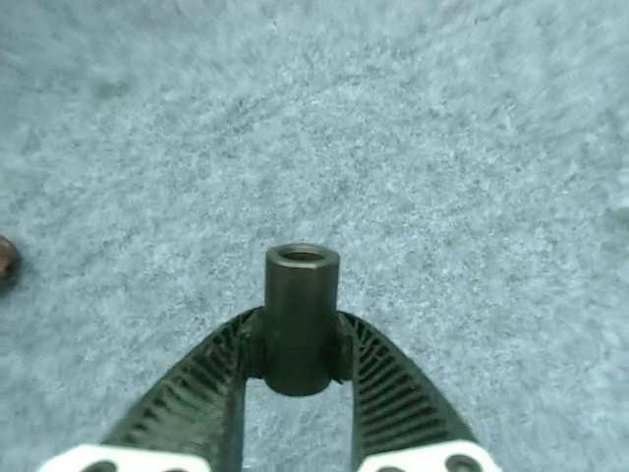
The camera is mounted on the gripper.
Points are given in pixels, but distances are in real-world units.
Distance, the point at column 385, row 220 to the point at column 321, row 151?
=> 0.036 m
Please compute the straight-line distance between the point at column 286, row 63 and the point at column 96, row 76.
=> 0.077 m
How far back from the lens is the point at column 189, row 16?
=> 0.182 m
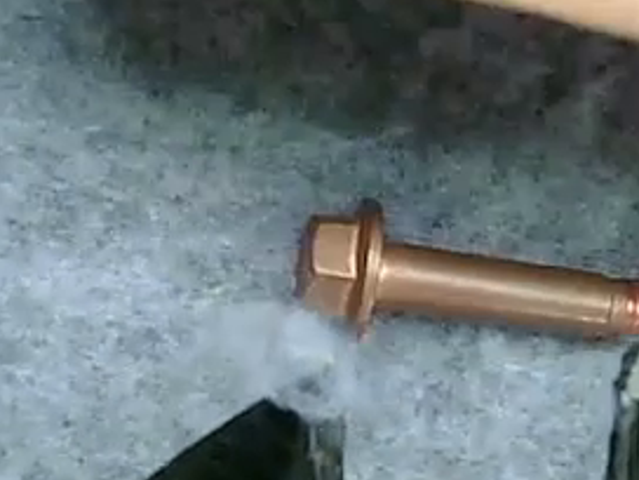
Distance, the point at column 609, row 372 to the point at column 128, row 163?
=> 0.080 m
Please compute the straight-line distance between the point at column 562, row 288 and the point at column 532, row 415.
=> 0.025 m
How far back from the lens is the point at column 487, row 285?
=> 0.153 m
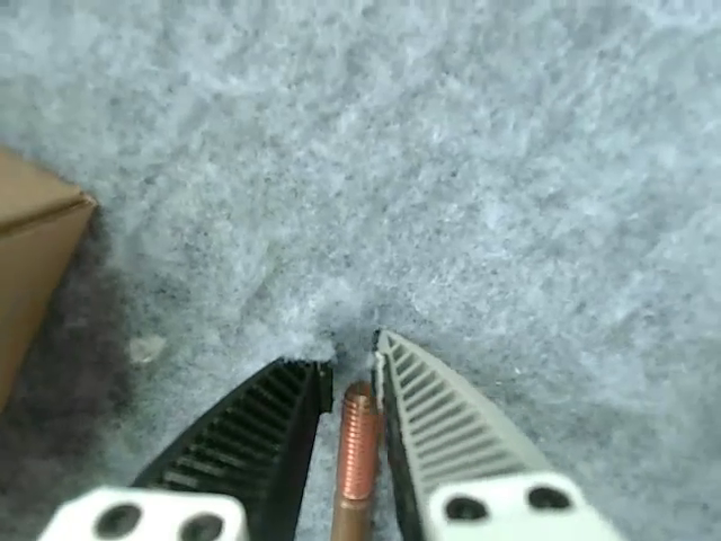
Distance, the point at column 177, row 512 to the point at column 72, row 36?
=> 0.087 m
Please compute the straight-line distance between the point at column 264, row 231 and the point at column 670, row 319.
=> 0.088 m
How far back from the lens is the point at column 670, row 319?
=> 0.109 m
